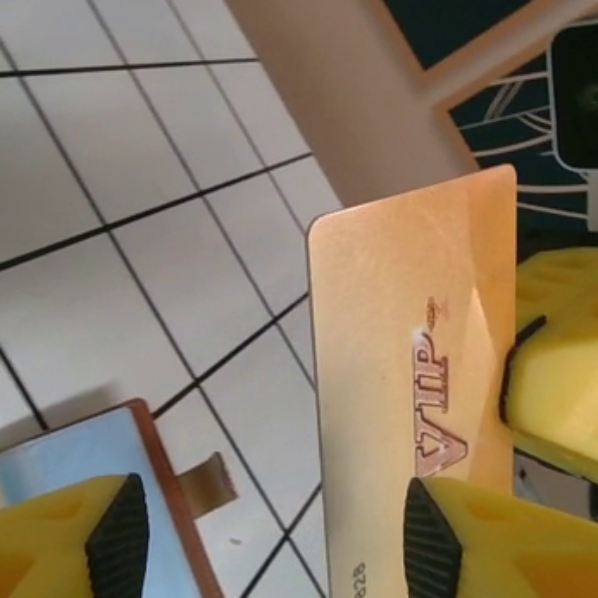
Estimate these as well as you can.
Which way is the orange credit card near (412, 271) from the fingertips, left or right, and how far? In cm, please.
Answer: Right 2.1 cm
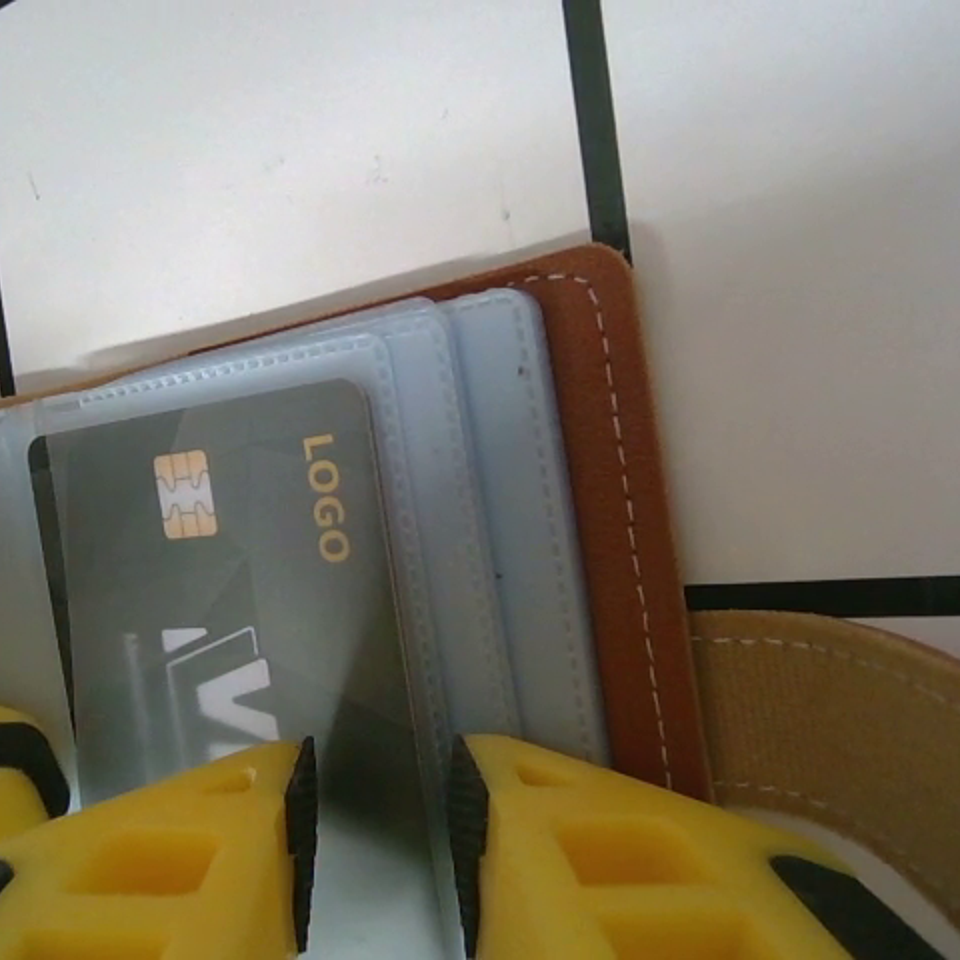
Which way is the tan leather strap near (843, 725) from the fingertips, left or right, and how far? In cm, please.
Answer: Right 4.6 cm
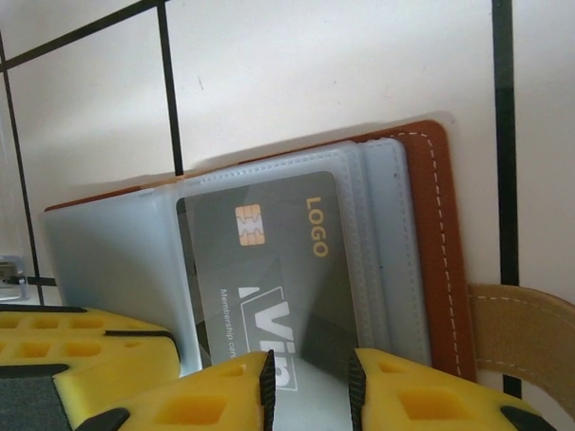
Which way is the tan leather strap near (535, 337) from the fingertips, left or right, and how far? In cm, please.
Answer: Right 5.0 cm
